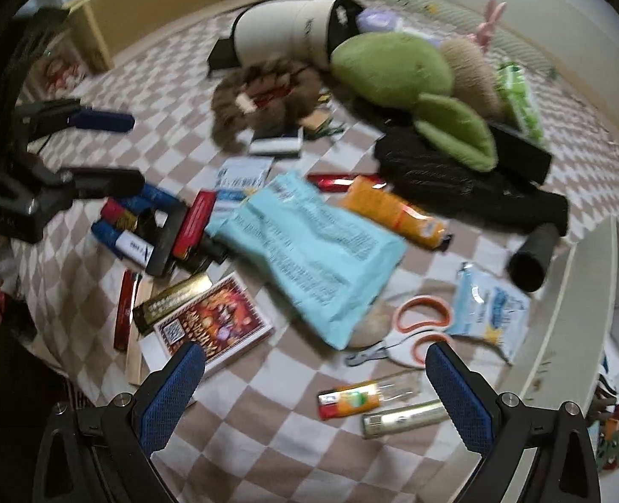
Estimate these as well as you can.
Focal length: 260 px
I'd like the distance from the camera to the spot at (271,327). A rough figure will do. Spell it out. nineteen centimetres
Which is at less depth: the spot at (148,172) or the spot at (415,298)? the spot at (415,298)
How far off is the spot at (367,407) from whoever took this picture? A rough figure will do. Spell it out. seventeen centimetres
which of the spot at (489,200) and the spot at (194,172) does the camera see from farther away the spot at (194,172)
